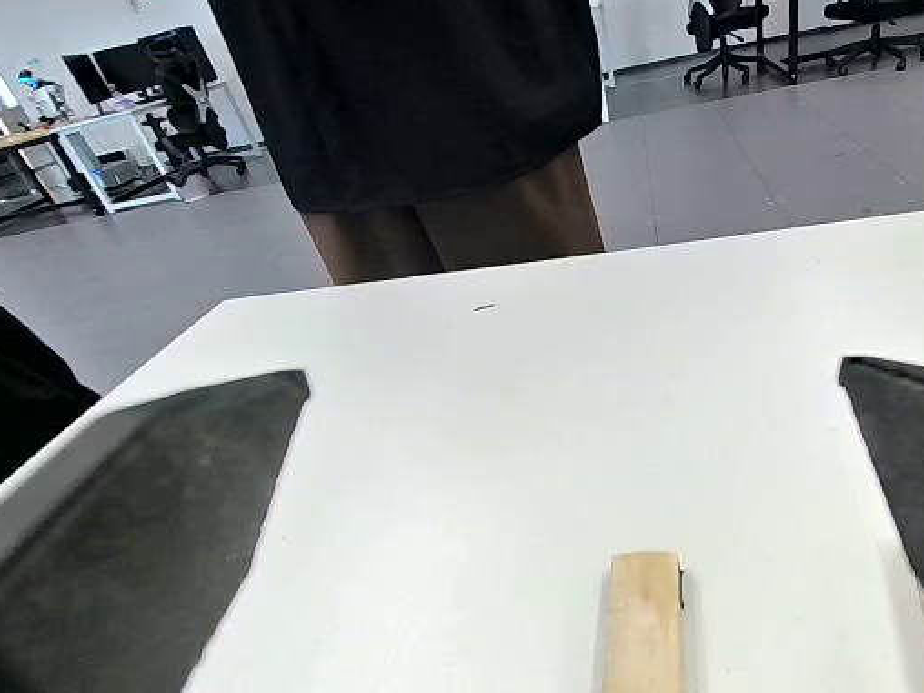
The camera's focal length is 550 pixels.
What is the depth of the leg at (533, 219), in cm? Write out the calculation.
True size ≈ 20.0 cm
Endpoints: (439, 254), (589, 199)
Apparent size = sqrt((589 - 439)^2 + (254 - 199)^2) = 160 px
Depth = focal length * true size / apparent size = 550 * 20.0 / 160 = 68.8 cm
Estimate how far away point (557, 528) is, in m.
0.28
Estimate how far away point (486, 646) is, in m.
0.23
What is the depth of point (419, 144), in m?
0.58
